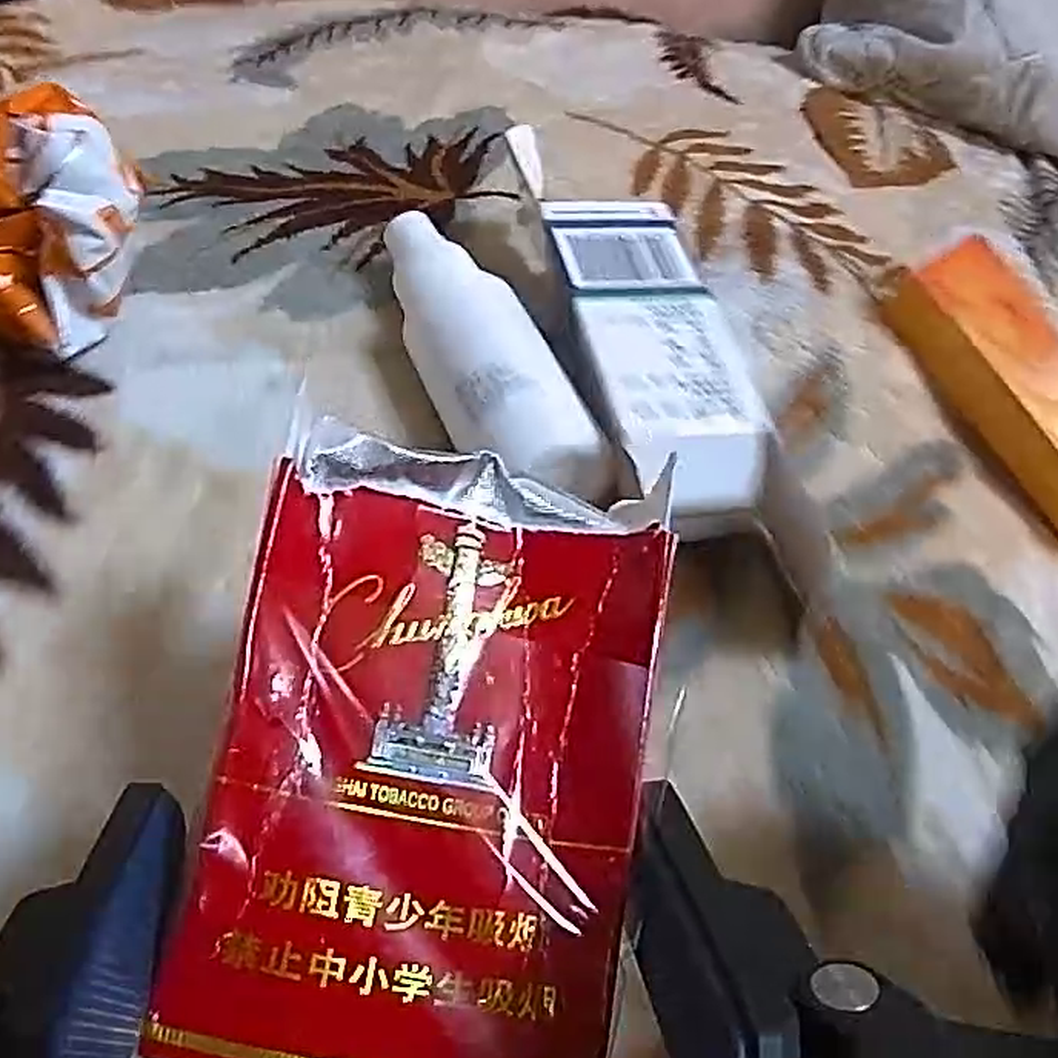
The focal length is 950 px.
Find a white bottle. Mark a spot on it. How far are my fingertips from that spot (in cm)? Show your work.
Where the fingertips would meet: at (399, 805), depth ≈ 13.1 cm
White bottle: at (486, 355), depth ≈ 20.1 cm
Ahead = object depth − fingertip depth = 20.1 − 13.1 = 7.0 cm
Right of the fingertips ≈ 1.9 cm
Down from the fingertips ≈ -7.9 cm
Distance = √(ahead² + right² + down²) = √(7.0² + 1.9² + (-7.9)²) = 10.7 cm
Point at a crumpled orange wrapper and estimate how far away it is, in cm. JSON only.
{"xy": [0, 225], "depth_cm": 19.5}
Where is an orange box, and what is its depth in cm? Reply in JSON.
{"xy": [1015, 389], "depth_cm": 23.2}
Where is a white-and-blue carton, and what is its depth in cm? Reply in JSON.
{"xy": [660, 355], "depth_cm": 19.4}
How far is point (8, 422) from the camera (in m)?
0.20
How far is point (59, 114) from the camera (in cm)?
20.1
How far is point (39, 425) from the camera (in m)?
0.20
